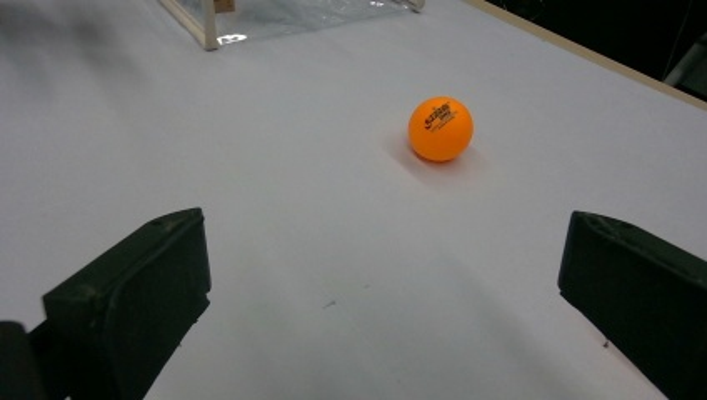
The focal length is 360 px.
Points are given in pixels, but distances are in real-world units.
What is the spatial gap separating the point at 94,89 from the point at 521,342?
0.989 feet

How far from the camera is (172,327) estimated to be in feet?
0.230

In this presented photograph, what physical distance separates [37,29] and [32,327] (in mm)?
283

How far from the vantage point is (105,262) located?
6.2 centimetres

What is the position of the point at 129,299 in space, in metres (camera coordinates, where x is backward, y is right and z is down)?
(-0.059, -0.036, 0.016)

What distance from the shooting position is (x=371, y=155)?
233mm

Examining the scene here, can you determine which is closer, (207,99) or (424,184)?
(424,184)

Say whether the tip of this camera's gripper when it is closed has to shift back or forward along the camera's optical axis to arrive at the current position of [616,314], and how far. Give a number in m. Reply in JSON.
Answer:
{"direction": "back", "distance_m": 0.037}

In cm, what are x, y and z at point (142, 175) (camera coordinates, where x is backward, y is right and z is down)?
(-19.9, -11.6, -1.3)

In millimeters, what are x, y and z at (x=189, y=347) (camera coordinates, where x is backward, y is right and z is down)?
(-141, -64, 58)

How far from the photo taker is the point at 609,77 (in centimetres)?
35.4

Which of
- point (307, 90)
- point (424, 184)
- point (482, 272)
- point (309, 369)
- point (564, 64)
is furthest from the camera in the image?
point (564, 64)

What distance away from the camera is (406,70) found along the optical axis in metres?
0.316

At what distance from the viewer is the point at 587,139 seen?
0.904ft

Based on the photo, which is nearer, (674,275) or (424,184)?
(674,275)

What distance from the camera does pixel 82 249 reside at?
165mm

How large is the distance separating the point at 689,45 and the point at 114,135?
1.889m

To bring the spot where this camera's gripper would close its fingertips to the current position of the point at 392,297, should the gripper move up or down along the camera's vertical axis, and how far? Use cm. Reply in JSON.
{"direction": "down", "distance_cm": 3.9}

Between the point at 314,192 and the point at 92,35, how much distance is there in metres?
0.251

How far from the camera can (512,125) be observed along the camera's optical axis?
0.277 meters

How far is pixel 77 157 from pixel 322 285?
159 millimetres

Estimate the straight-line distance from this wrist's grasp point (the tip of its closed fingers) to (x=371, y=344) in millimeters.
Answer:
67

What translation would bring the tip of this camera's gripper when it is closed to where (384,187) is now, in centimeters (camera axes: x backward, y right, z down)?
(-10.3, 1.0, -1.4)

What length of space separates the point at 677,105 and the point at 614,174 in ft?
0.509

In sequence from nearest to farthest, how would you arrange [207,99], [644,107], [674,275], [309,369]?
[674,275] < [309,369] < [207,99] < [644,107]

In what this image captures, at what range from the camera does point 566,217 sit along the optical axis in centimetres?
21.6
